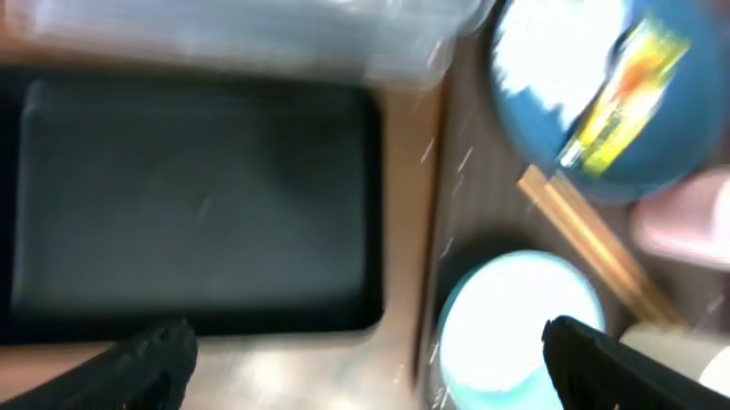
(1) If this photo were rotated 90 degrees clockwise, would the black tray near (194,195) end up nearer the top or bottom?
(A) bottom (B) top
Solution: B
(2) If you cut the photo in half but wanted to keep the part of the bowl near (518,319), which half would you keep, right or left?
(A) right (B) left
Solution: A
